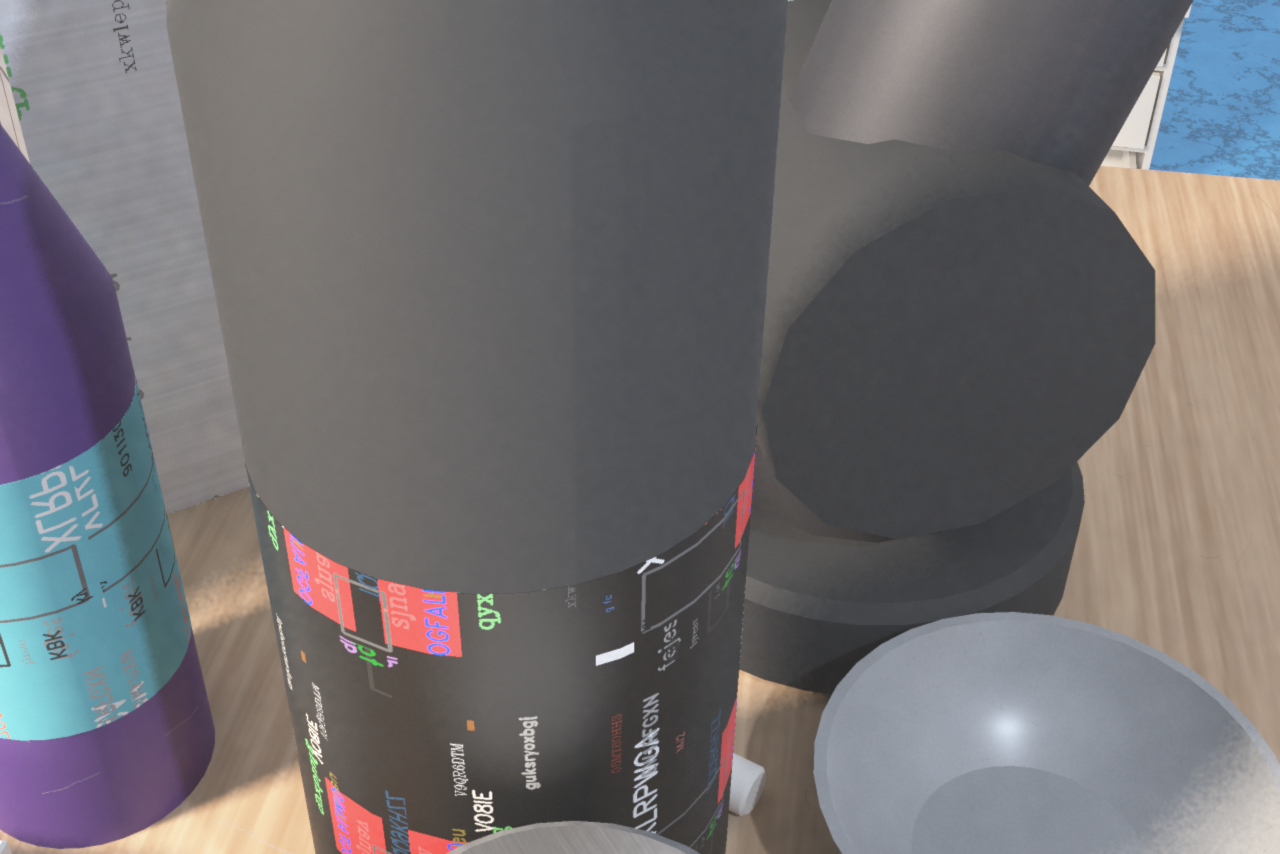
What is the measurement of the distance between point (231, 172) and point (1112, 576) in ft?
1.097

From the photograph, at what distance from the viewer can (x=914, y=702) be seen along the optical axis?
1.335 ft

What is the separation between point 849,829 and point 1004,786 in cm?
5.4

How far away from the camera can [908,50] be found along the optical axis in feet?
1.180

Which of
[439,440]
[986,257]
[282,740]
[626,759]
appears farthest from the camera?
[282,740]

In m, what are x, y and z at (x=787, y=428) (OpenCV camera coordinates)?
(0.035, 0.000, 0.374)

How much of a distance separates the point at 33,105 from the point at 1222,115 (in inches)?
84.57

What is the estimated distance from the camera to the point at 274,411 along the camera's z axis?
23.5cm

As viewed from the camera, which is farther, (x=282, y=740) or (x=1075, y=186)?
(x=282, y=740)

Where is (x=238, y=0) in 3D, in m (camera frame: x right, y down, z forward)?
(-0.051, -0.054, 0.201)

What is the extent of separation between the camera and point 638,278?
0.214 m

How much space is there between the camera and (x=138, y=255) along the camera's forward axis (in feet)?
1.427

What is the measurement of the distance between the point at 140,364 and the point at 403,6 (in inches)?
11.34

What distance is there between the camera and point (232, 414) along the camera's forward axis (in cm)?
48.0

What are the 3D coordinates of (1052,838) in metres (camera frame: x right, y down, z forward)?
(0.102, 0.101, 0.392)

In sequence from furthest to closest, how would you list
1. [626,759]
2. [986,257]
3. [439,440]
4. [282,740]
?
1. [282,740]
2. [986,257]
3. [626,759]
4. [439,440]

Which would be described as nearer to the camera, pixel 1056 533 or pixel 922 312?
pixel 922 312

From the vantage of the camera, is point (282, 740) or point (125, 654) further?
point (282, 740)

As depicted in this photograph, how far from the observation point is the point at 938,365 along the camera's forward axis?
375mm

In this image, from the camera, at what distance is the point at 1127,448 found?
1.707 ft

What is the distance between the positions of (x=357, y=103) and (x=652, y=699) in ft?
0.389

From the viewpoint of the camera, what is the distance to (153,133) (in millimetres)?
418
